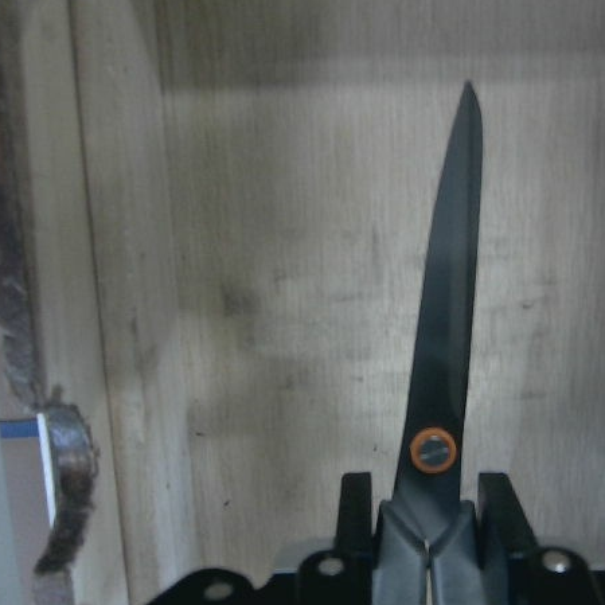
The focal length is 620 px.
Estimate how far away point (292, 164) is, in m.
0.20
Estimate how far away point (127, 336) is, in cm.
17.1
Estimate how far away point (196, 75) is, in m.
0.19
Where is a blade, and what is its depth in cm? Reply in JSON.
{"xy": [424, 498], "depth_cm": 14.0}
